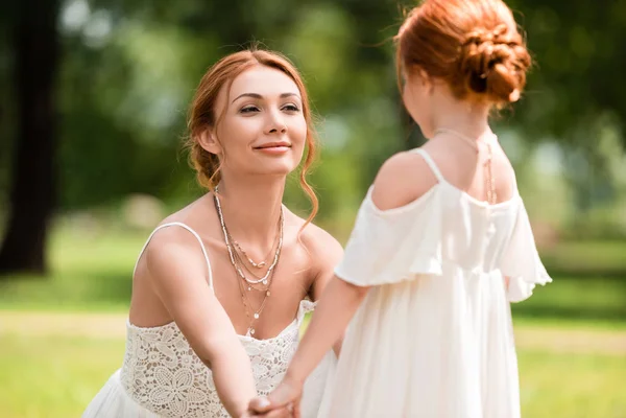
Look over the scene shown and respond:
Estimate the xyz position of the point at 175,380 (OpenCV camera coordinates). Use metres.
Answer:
(-0.54, 0.68, 6.44)

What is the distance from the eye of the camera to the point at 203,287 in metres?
5.90

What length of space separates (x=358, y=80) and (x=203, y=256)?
52.1 metres

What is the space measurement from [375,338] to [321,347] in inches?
7.2

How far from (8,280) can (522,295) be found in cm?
2393

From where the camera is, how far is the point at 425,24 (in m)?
5.05

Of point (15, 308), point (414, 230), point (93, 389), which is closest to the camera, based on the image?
point (414, 230)

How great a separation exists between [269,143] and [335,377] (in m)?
1.19

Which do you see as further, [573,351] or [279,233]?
[573,351]

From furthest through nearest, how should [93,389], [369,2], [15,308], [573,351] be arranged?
[369,2], [15,308], [573,351], [93,389]

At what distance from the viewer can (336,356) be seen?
619 cm

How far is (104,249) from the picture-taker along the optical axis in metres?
58.6

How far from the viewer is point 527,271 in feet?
17.9

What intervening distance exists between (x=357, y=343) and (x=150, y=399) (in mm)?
1533

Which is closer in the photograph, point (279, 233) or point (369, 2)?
point (279, 233)

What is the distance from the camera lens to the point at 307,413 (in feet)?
20.3

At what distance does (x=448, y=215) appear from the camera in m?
5.01

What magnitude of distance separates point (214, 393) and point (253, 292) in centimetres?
43

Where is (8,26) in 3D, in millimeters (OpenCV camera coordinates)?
(-5847, -3500, 31174)

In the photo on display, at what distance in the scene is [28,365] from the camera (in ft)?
49.2

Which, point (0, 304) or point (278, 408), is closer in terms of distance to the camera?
point (278, 408)

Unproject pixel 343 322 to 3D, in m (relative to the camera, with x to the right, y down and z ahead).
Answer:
(0.10, 0.35, 5.07)

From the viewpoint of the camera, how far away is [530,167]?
71907mm
